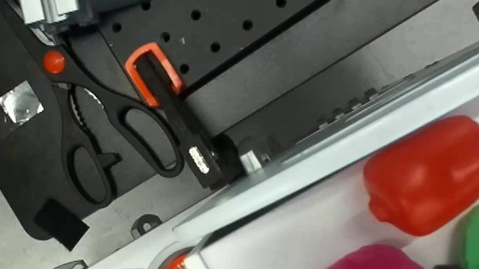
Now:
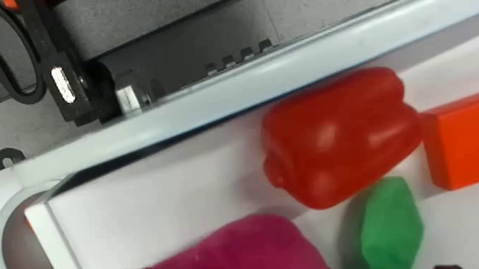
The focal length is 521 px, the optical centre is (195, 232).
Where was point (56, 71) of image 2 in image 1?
[193, 150]
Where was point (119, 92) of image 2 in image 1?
[242, 157]
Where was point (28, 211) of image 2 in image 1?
[185, 261]
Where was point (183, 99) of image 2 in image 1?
[297, 165]
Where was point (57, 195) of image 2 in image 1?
[206, 246]
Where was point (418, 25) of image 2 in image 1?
[477, 84]
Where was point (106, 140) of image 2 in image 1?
[240, 202]
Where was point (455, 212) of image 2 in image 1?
out of view
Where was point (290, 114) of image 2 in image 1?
[384, 163]
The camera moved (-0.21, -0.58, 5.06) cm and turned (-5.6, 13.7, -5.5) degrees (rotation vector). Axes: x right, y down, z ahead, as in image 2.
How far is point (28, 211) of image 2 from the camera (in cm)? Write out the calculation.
Match in image 1: (185, 261)
Lens distortion: small
Without the rotation = (185, 261) rotated by (5.6, -13.7, 5.5) degrees = (57, 203)
Parallax in x = 57 - 28 = 29 px
Pixels from centre = 57 - 195 = -138 px
Depth = (focal length * move right - pixels from centre * move ahead) / parallax = (521 * (-0.21) - (-138) * 5.06) / 29 = (-109.41 - (-698.28)) / 29 = 588.87 / 29 = 20.3 cm
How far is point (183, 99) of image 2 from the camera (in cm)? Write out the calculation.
Match in image 1: (297, 165)
Lens distortion: small
Without the rotation = (297, 165) rotated by (5.6, -13.7, 5.5) degrees = (180, 118)
Parallax in y = 118 - 99 = 19 px
Pixels from centre = 118 - 232 = -114 px
Depth = (focal length * move down - pixels from centre * move ahead) / parallax = (521 * (-0.58) - (-114) * 5.06) / 19 = (-302.18 - (-576.84)) / 19 = 274.66 / 19 = 14.5 cm
